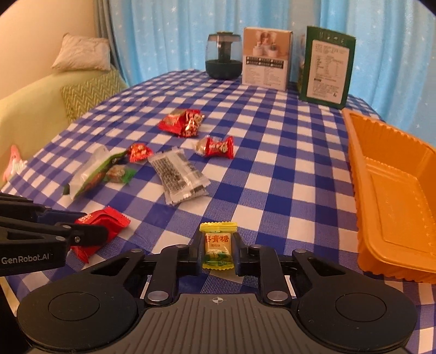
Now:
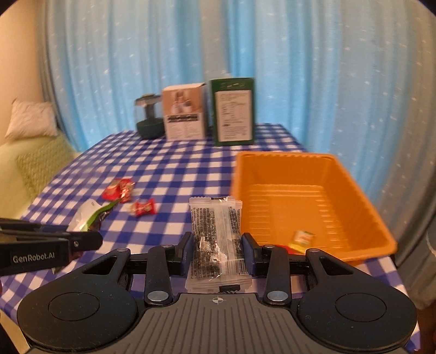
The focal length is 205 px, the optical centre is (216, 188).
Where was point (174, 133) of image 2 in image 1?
[251, 77]
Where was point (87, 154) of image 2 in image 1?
[142, 85]
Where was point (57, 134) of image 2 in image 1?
[110, 68]
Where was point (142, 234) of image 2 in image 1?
[212, 182]
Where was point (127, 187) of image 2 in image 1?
[195, 119]
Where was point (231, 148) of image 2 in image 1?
[319, 107]
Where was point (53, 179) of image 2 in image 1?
[97, 106]
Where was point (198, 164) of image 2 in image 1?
[283, 113]
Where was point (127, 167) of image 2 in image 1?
[194, 100]
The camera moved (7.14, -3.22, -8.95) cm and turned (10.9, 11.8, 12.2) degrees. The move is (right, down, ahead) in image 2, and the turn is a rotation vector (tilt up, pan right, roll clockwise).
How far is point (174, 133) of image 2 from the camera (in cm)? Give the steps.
Same point in image 1: (251, 77)
Lens distortion: too large to triangulate
Depth ≈ 67.0 cm
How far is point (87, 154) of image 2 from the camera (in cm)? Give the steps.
Same point in image 1: (142, 85)
Lens distortion: too large to triangulate
Depth ≈ 65.4 cm
